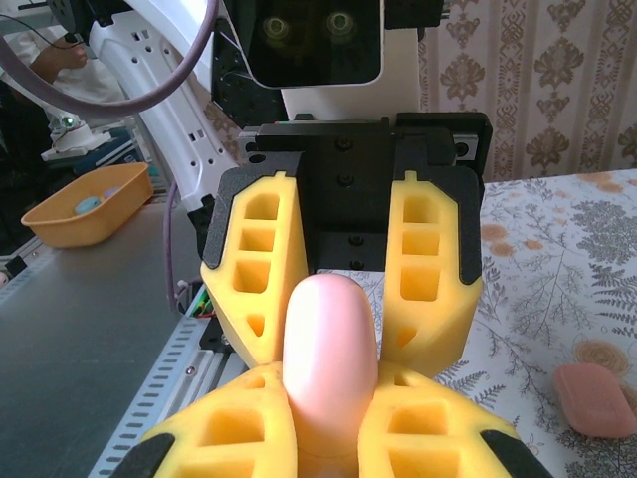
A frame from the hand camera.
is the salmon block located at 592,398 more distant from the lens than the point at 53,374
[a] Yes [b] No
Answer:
[b] No
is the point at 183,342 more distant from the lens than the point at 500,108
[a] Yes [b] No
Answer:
[b] No
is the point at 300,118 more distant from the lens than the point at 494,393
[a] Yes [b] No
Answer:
[b] No
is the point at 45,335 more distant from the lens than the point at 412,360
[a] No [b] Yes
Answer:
[b] Yes
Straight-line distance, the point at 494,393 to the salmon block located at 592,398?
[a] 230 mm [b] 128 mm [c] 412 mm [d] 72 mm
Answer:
[d] 72 mm
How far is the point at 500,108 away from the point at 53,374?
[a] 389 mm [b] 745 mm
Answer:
[b] 745 mm
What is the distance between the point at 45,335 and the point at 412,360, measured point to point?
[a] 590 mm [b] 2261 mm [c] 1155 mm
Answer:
[a] 590 mm
